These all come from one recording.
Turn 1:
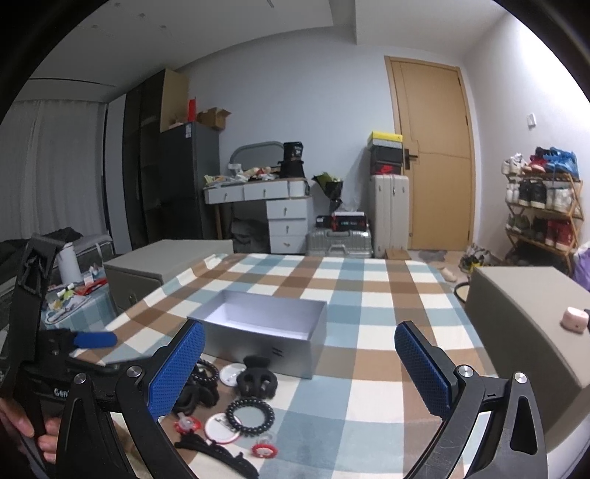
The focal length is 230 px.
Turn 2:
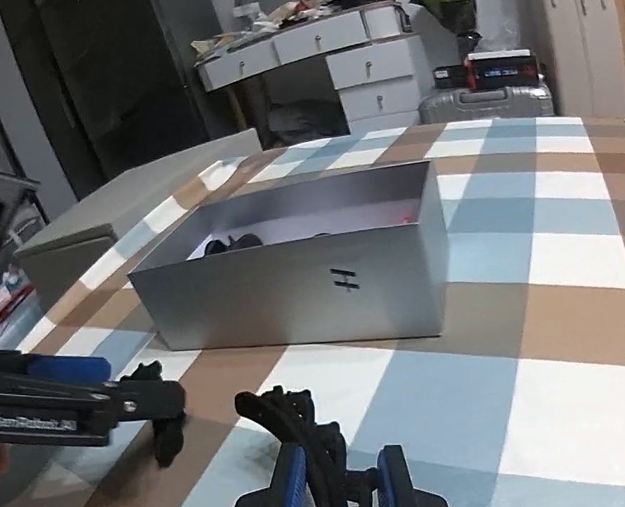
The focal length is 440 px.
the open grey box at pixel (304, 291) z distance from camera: 0.7 feet
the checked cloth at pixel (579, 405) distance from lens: 0.5 feet
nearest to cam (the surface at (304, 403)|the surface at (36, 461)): the surface at (304, 403)
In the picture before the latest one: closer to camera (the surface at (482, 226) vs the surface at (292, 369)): the surface at (292, 369)
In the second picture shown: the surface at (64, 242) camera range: 2.0 feet
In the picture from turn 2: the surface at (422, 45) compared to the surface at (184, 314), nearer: the surface at (184, 314)
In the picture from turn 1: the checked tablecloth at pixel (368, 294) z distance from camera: 1.5 feet
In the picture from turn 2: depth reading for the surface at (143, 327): 1.1 feet
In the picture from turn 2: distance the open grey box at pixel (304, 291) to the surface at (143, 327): 0.6 feet
